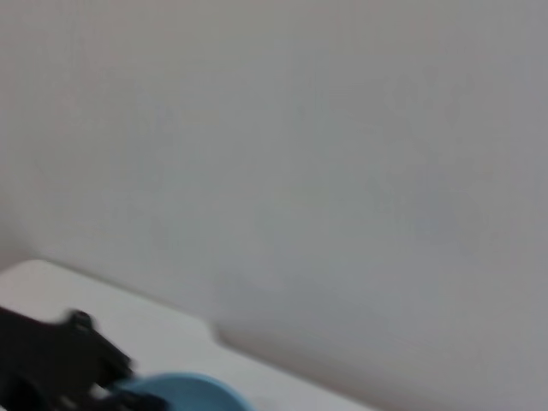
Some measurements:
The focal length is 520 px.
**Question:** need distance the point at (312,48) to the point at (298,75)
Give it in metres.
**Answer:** 0.026 m

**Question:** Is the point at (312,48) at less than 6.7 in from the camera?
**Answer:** no

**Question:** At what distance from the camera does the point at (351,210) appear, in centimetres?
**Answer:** 44.9 cm

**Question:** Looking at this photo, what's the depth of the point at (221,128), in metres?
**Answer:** 0.489 m

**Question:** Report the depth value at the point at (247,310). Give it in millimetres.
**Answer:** 572 mm

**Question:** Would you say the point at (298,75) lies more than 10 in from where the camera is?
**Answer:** yes

